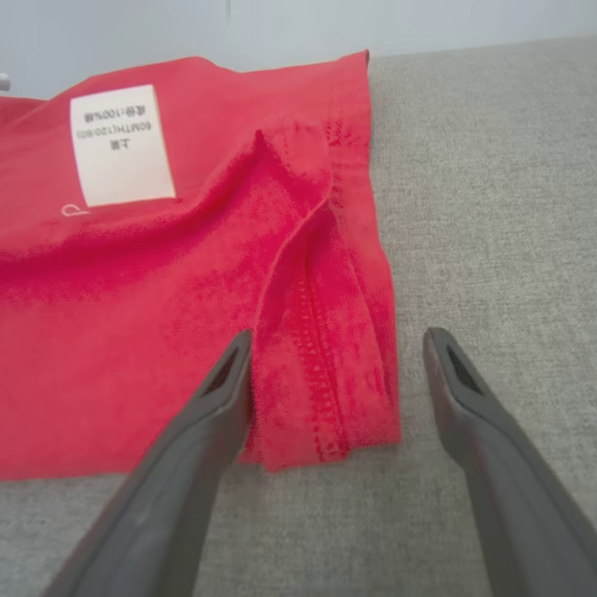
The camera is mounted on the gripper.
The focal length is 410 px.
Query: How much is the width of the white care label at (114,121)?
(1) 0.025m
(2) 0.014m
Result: (1) 0.025m
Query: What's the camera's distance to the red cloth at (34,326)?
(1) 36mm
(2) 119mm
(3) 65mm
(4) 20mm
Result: (2) 119mm
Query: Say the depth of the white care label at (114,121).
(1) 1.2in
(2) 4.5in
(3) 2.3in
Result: (2) 4.5in
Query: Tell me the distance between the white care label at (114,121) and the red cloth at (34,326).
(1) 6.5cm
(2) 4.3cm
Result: (1) 6.5cm
